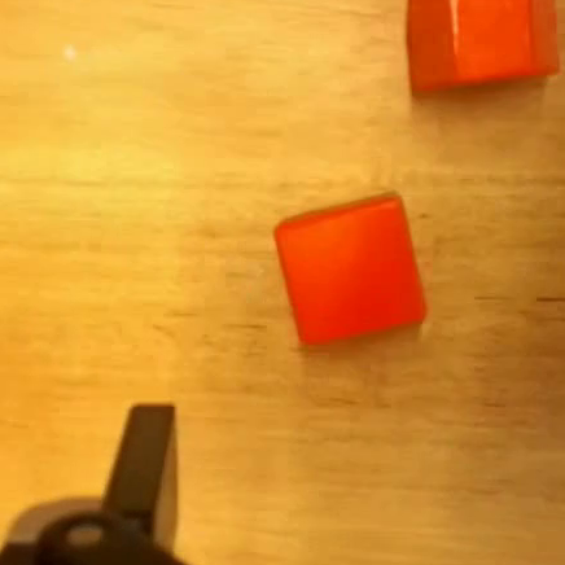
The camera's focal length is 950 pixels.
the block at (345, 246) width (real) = 3.7 cm
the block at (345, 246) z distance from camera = 27.2 cm
